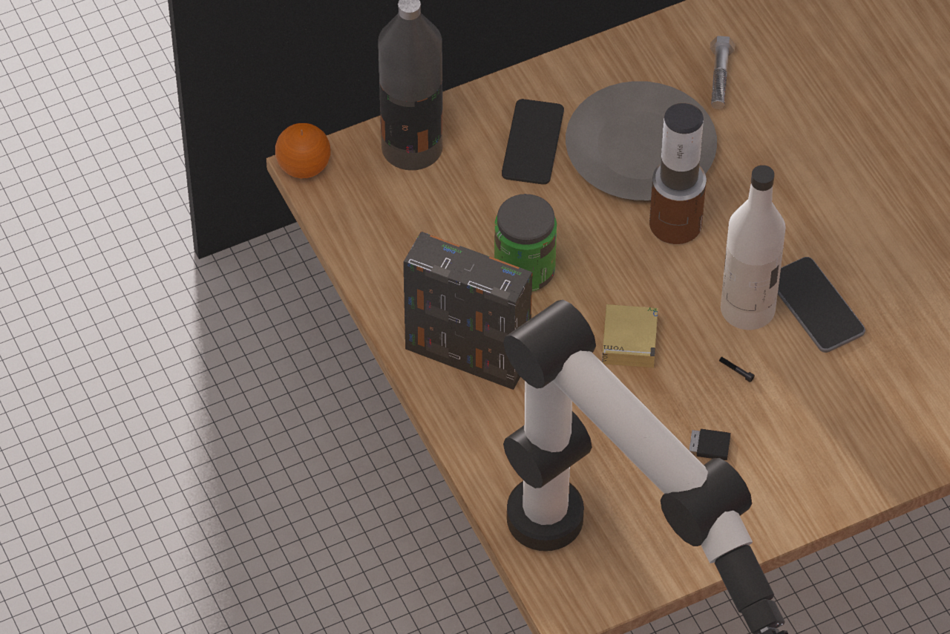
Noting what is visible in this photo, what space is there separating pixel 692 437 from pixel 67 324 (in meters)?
1.298

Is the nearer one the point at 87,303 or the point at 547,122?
the point at 547,122

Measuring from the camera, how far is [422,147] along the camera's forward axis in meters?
4.939

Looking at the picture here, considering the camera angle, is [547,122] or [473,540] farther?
[473,540]

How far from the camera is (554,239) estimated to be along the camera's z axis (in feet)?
15.715

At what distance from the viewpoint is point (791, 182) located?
4.966 metres

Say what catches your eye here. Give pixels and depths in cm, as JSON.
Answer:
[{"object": "can", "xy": [677, 210], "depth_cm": 483.4}, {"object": "box", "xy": [464, 307], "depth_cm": 465.5}]

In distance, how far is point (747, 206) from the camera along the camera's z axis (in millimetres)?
4646

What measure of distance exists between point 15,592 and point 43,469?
0.223 metres

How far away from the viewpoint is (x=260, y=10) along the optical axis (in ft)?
17.228

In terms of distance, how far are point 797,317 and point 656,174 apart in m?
0.276

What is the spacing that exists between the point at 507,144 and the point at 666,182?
0.292 meters

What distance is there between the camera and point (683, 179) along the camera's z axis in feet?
15.729

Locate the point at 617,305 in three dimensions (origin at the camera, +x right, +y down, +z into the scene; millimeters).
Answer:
(196, -16, 4807)

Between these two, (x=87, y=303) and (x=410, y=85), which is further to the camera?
(x=87, y=303)

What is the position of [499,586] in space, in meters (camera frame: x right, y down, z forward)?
(0.038, 0.408, 5.308)

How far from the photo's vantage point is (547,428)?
4411 millimetres

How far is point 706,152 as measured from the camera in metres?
4.981
